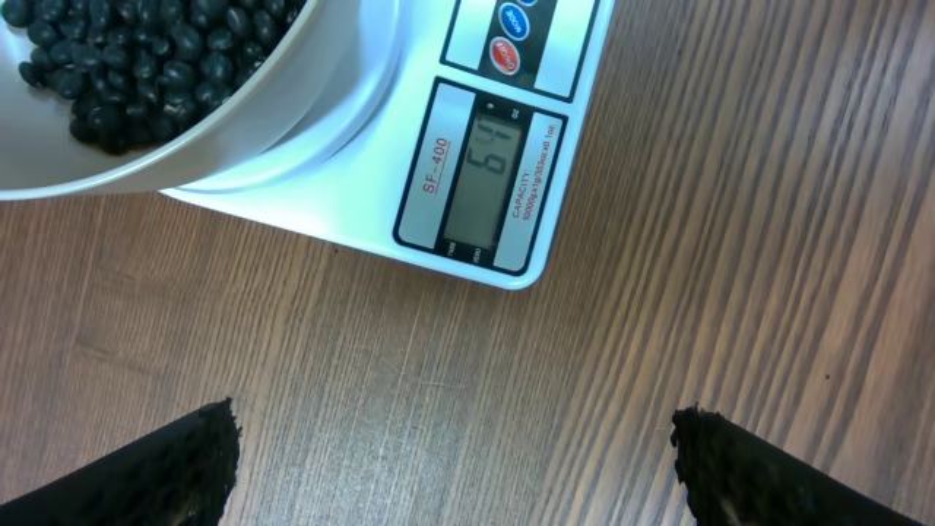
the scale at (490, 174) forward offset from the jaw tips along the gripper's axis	0.115 m
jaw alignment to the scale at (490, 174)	Right 0.009 m, up 0.021 m
